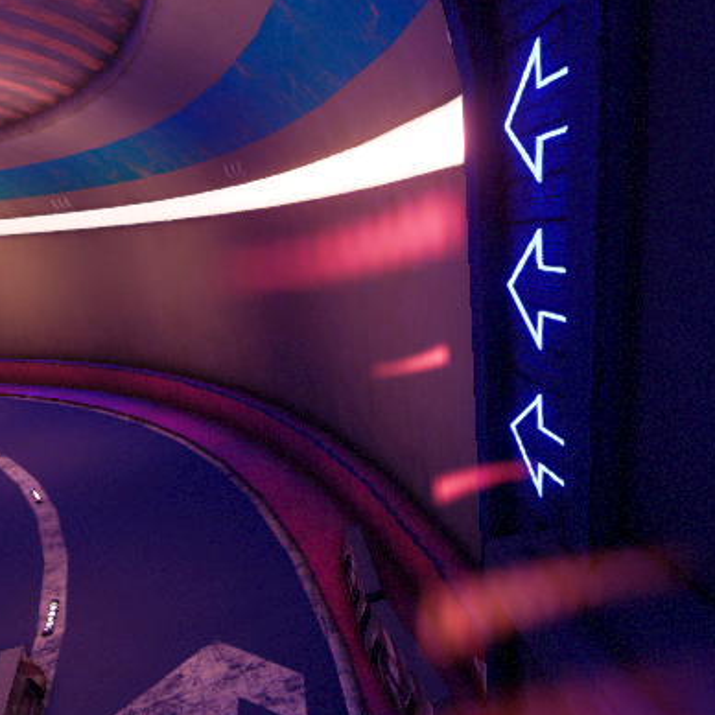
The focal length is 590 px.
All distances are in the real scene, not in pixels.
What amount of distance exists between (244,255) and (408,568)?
1272cm

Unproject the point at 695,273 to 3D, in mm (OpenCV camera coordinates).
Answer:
(1919, -472, 3146)

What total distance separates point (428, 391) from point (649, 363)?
23.0 ft

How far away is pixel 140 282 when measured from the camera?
91.3ft

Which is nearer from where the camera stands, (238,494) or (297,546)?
(297,546)

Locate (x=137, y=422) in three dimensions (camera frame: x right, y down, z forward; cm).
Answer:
(-877, 284, 2561)

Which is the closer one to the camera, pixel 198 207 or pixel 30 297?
pixel 198 207

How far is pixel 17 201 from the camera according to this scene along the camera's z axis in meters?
31.2

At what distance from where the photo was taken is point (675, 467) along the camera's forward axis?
344 cm

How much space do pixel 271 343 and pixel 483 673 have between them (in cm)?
1400

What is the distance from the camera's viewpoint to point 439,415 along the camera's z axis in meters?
10.2

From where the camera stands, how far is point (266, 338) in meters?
20.5

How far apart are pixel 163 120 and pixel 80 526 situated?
38.8 feet

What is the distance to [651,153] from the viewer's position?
3467mm

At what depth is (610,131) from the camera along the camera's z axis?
11.6ft

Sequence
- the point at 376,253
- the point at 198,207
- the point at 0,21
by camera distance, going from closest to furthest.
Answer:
the point at 376,253 → the point at 0,21 → the point at 198,207

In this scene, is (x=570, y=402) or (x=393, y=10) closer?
(x=570, y=402)

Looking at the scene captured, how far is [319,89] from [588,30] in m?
8.78

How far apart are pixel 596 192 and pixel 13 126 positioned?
1045 inches

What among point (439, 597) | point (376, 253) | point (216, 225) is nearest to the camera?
point (439, 597)

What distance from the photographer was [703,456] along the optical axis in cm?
318

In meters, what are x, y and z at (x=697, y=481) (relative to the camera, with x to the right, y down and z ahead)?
(2.05, 0.75, 3.24)

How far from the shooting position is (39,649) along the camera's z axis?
11311 mm
